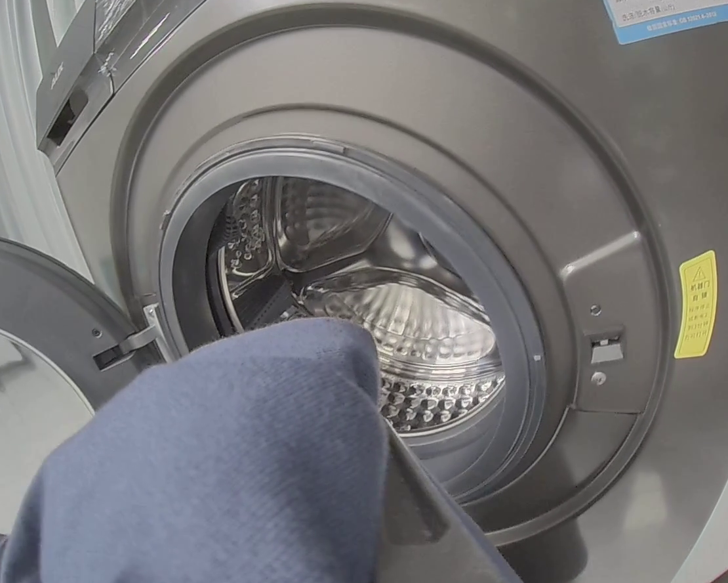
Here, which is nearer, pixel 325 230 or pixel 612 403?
pixel 612 403

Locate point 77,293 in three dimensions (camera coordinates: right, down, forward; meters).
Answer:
(-0.278, 0.013, 0.268)

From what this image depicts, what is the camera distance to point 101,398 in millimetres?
286

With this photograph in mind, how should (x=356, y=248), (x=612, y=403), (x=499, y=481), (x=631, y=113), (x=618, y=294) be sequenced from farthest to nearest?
1. (x=356, y=248)
2. (x=499, y=481)
3. (x=612, y=403)
4. (x=618, y=294)
5. (x=631, y=113)

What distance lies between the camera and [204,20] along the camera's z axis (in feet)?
0.48

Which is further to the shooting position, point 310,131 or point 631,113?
point 310,131

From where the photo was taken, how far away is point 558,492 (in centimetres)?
21.1

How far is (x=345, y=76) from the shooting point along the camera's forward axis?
148 mm

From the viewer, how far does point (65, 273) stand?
268 millimetres

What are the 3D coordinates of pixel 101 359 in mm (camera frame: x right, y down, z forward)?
(-256, 77, 283)

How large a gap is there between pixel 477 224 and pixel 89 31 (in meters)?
0.34

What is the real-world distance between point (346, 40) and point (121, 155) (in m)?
0.22

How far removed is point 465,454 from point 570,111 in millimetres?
252

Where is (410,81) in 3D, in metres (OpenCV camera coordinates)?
(0.023, -0.096, 0.138)

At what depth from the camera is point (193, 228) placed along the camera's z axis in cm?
25.2

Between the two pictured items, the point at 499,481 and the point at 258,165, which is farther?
the point at 499,481

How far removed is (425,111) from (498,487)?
0.25m

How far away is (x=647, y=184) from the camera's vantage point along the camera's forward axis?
11.6 cm

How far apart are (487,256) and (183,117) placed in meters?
0.22

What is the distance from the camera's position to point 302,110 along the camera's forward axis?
16.7 cm

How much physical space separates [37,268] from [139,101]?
200 mm

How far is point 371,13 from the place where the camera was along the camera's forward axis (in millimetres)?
124

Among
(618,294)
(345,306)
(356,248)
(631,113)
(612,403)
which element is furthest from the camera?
(345,306)
